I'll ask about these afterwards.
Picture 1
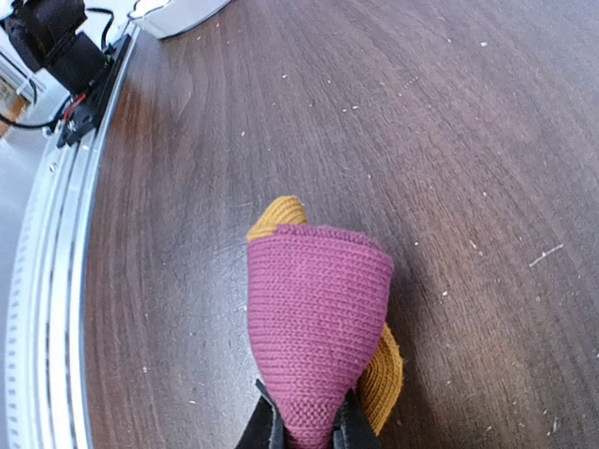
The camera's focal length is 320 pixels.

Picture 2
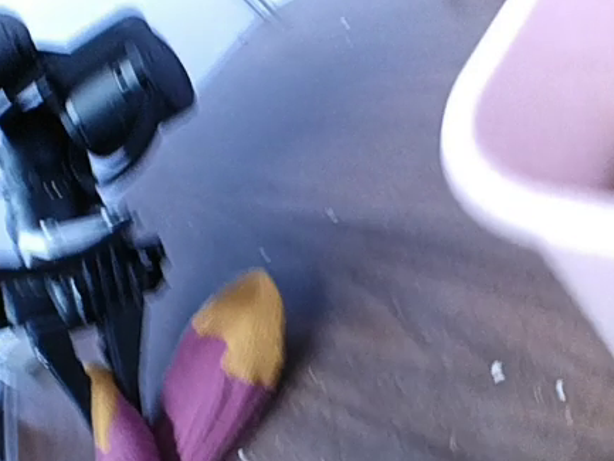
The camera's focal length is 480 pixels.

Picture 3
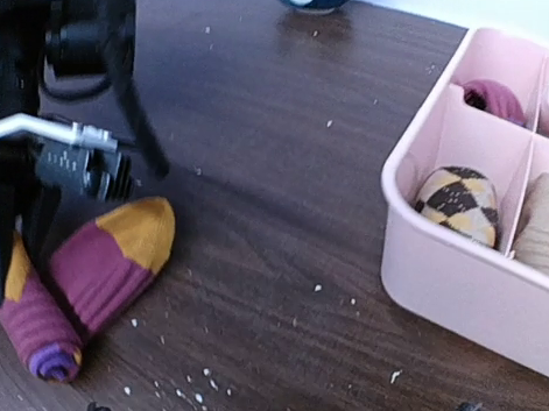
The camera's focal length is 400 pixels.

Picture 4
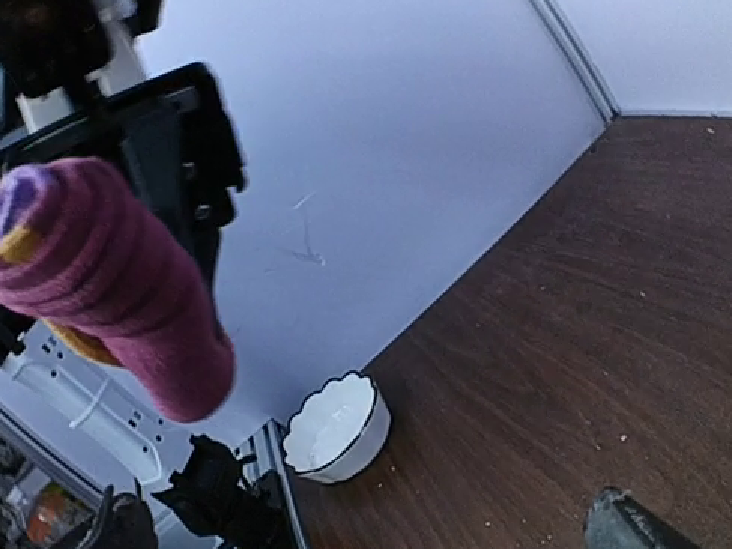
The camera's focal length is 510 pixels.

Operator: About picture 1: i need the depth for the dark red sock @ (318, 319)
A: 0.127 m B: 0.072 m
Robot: B
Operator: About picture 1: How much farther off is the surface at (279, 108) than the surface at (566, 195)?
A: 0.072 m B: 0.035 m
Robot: A
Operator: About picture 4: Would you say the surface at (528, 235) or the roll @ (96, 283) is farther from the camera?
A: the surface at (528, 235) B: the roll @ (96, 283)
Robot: A
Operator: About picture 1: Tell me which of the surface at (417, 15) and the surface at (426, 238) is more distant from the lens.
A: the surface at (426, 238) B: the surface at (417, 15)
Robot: B
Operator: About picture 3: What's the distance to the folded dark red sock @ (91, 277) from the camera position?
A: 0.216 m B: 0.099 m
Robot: A
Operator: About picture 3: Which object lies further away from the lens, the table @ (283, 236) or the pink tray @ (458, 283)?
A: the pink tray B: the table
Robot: B
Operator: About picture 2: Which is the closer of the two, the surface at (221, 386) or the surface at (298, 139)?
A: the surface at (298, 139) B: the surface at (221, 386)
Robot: B
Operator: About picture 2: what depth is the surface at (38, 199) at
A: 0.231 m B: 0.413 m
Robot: A
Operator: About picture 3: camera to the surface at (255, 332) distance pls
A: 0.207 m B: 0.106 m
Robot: A
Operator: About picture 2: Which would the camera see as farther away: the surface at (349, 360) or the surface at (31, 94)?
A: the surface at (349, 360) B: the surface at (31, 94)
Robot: B
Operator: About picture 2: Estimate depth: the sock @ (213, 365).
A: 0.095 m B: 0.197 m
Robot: B
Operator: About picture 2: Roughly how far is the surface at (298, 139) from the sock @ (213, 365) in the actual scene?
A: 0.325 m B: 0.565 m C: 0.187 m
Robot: C
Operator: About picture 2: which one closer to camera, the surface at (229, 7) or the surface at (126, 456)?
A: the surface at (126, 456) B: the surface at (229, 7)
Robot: A
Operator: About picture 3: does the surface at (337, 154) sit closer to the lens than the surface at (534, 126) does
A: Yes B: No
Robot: B
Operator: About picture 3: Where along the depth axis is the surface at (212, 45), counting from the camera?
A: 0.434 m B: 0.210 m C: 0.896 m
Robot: A
